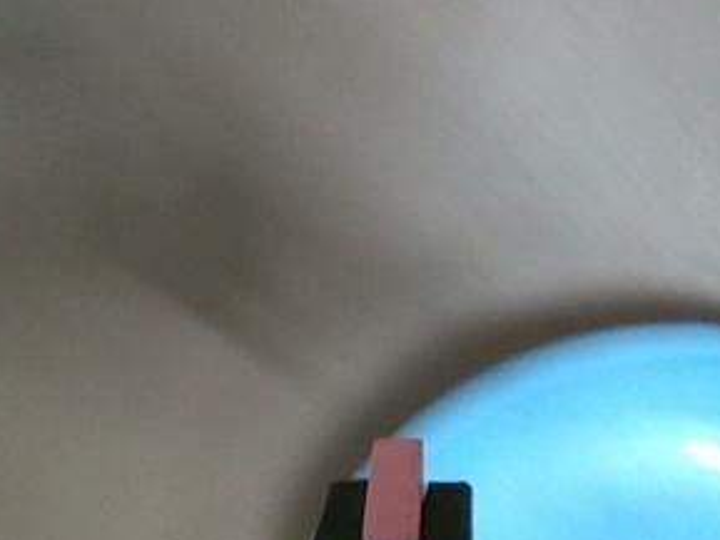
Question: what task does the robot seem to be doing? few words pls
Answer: moving a held reddish-pink piece near a blue round dish-like object

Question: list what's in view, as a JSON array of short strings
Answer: ["black gripper jaws", "reddish-pink piece", "light blue round object", "grey-brown surface"]

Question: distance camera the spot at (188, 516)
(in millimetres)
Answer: roughly 267 millimeters

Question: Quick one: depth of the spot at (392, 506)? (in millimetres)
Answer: roughly 149 millimeters

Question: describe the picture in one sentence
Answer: A close, blurry view of black gripper jaws with a reddish-pink piece between them, in front of a shiny light blue round object on a plain grey-brown surface.

